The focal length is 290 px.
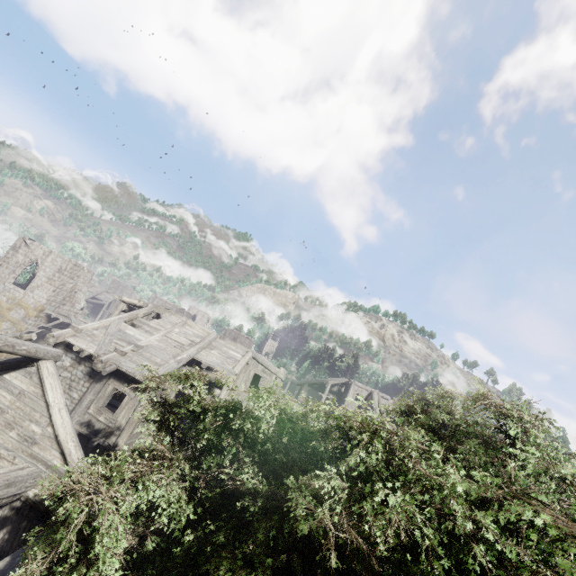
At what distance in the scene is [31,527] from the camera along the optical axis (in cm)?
808

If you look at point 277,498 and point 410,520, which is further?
point 277,498

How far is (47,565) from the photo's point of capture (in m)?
4.73

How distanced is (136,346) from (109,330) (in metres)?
1.72

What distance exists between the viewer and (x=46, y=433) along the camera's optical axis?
8781 millimetres

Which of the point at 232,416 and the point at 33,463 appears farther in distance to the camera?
the point at 33,463

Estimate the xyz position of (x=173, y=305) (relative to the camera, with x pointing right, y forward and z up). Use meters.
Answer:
(-19.98, 50.16, -3.06)

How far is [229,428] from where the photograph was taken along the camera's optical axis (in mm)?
6379

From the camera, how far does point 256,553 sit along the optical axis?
4477mm

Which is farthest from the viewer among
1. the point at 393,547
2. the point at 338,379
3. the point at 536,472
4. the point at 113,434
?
the point at 338,379

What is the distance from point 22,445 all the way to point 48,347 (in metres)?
2.88

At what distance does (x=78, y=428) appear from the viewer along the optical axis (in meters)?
11.9

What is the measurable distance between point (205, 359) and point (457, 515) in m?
13.2

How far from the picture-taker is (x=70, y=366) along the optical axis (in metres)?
12.8

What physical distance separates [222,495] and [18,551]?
428cm

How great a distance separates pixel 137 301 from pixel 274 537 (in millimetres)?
16961

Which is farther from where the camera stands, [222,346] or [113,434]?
[222,346]

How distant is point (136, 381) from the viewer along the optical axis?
12.6 m

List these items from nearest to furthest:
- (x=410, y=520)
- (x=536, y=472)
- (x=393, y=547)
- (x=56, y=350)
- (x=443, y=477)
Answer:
1. (x=393, y=547)
2. (x=410, y=520)
3. (x=536, y=472)
4. (x=443, y=477)
5. (x=56, y=350)

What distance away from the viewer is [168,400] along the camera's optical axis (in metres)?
8.27

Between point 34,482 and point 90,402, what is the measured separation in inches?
171

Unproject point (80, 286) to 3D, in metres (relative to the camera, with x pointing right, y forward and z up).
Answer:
(-22.78, 31.62, 0.15)

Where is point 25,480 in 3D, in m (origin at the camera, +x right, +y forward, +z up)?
(-7.12, 7.82, -5.22)
